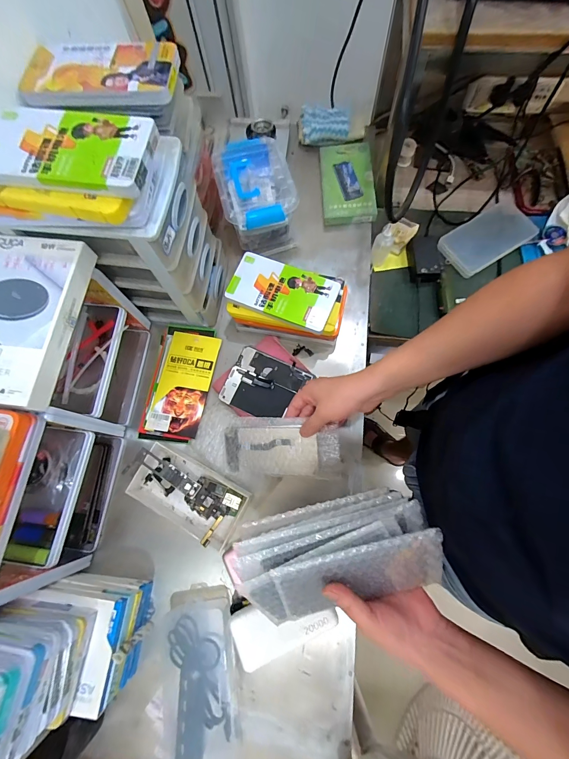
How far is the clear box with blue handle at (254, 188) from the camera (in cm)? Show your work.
Edges: (245, 138), (271, 251)
Actual size ≈ 22.2 cm
Apparent size = sqrt((271 - 245)^2 + (251 - 138)^2) = 116 px
Focal length ≈ 320 px
Depth = focal length * actual size / apparent size = 320 * 22.2 / 116 = 61.2 cm
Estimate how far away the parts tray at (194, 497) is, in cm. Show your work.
Edges: (140, 461), (236, 526)
Actual size ≈ 18.8 cm
Apparent size = sqrt((236 - 140)^2 + (526 - 461)^2) = 116 px
Depth = focal length * actual size / apparent size = 320 * 18.8 / 116 = 51.9 cm
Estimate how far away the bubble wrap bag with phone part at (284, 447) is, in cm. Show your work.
Edges: (224, 446), (342, 449)
Actual size ≈ 17.5 cm
Apparent size = sqrt((342 - 224)^2 + (449 - 446)^2) = 118 px
Depth = focal length * actual size / apparent size = 320 * 17.5 / 118 = 47.5 cm
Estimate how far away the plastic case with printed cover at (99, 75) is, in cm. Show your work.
Edges: (18, 84), (180, 78)
Actual size ≈ 21.7 cm
Apparent size = sqrt((180 - 18)^2 + (84 - 78)^2) = 162 px
Depth = focal length * actual size / apparent size = 320 * 21.7 / 162 = 42.9 cm
